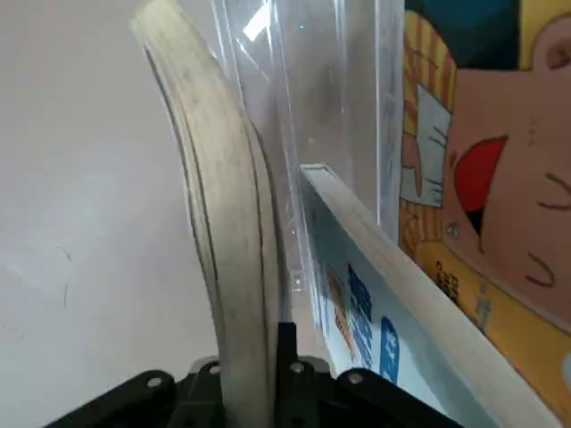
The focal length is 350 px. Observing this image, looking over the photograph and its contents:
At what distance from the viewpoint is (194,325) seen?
0.486 meters

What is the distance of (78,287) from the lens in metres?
0.463

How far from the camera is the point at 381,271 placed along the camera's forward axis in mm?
147

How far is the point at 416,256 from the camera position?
15.7 centimetres

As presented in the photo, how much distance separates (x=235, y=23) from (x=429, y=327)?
0.944 feet

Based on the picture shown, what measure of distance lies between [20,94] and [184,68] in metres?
0.354

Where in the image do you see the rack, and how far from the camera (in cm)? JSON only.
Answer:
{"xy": [308, 98], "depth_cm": 32.3}

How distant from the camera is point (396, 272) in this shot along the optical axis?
0.145 m

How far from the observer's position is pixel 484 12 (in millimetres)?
87

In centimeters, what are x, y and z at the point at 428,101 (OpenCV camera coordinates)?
(5.2, -4.2, 12.5)

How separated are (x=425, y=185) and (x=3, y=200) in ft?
1.532

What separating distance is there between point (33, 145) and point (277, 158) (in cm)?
26.1

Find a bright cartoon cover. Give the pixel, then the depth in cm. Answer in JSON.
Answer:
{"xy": [481, 177], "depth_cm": 10.2}

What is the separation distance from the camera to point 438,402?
0.394ft

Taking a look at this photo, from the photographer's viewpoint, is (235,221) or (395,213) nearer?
(235,221)

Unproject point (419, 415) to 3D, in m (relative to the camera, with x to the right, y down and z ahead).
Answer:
(0.033, 0.049, 0.084)

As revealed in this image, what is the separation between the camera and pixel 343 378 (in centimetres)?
10.1

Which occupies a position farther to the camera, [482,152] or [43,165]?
[43,165]

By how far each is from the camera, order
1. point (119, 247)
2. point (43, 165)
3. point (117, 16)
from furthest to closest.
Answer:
1. point (119, 247)
2. point (43, 165)
3. point (117, 16)
